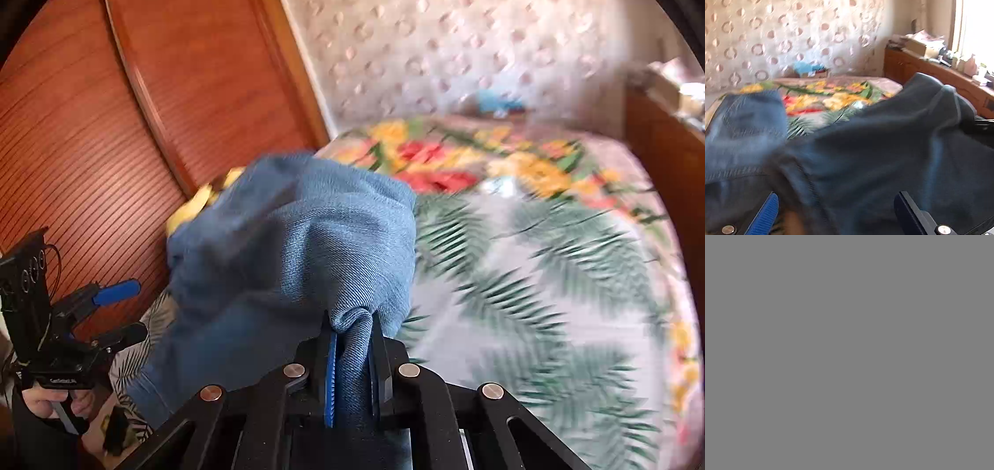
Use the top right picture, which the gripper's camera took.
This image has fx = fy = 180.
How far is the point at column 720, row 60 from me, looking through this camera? approx. 1.50 meters
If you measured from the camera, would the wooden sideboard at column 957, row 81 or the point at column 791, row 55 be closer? the wooden sideboard at column 957, row 81
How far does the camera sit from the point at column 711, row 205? approx. 0.15 meters
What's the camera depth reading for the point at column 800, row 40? approx. 1.79 meters
